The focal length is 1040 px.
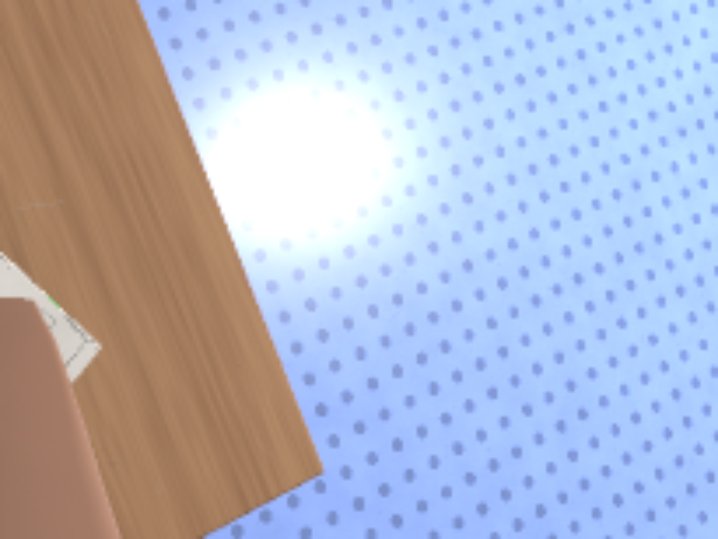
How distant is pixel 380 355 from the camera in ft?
4.42

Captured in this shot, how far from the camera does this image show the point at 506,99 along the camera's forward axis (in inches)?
58.98

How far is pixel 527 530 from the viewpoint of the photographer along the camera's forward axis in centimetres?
144.4

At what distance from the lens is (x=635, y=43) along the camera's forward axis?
64.49 inches

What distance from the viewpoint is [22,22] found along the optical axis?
1.603ft
